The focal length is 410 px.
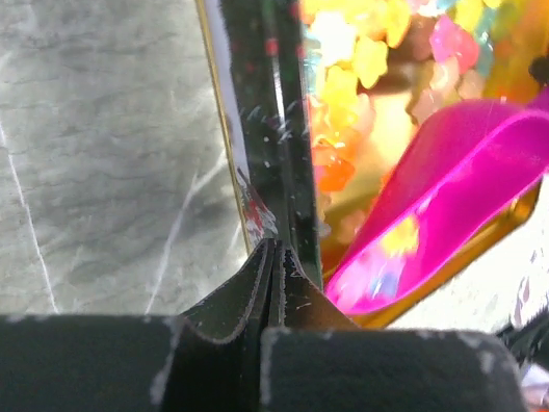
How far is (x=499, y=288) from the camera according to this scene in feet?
1.352

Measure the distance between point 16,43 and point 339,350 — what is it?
0.420ft

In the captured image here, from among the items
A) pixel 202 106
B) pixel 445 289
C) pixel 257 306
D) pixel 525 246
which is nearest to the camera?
pixel 257 306

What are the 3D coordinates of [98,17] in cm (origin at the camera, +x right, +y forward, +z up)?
(-5.3, 12.5, 5.7)

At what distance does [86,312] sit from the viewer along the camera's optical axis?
16.1cm

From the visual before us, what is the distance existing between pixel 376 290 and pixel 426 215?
0.142 ft

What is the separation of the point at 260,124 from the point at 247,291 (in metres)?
0.058

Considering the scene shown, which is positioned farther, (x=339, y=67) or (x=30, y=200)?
(x=339, y=67)

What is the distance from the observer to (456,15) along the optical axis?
19.9 centimetres

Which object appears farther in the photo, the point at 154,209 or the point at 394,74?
the point at 394,74

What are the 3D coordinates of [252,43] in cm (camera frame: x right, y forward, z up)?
(-0.6, 11.7, 4.7)

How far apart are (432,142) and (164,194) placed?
4.18 inches

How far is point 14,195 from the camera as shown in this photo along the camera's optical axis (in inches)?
5.15

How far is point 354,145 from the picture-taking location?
0.195m

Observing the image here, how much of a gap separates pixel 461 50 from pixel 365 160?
0.082 meters

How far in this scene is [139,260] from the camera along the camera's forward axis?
0.541 ft

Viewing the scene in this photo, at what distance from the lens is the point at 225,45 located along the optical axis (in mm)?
127

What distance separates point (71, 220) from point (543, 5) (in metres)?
0.240

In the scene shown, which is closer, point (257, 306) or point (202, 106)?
point (257, 306)

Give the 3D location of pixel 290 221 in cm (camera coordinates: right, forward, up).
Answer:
(0.6, 14.3, -0.5)

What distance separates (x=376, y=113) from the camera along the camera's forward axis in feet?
0.642

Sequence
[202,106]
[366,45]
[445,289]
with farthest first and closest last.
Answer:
1. [445,289]
2. [366,45]
3. [202,106]

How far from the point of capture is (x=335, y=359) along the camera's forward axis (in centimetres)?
3.2
